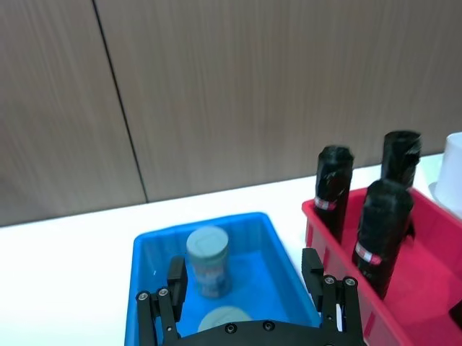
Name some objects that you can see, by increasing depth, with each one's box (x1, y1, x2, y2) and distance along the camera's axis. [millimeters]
1. black bottle: [352, 179, 414, 299], 248 mm
2. black bottle: [315, 146, 354, 243], 330 mm
3. black bottle: [381, 130, 422, 238], 348 mm
4. red plastic bin: [302, 189, 462, 346], 355 mm
5. blue plastic bin: [125, 213, 321, 346], 362 mm

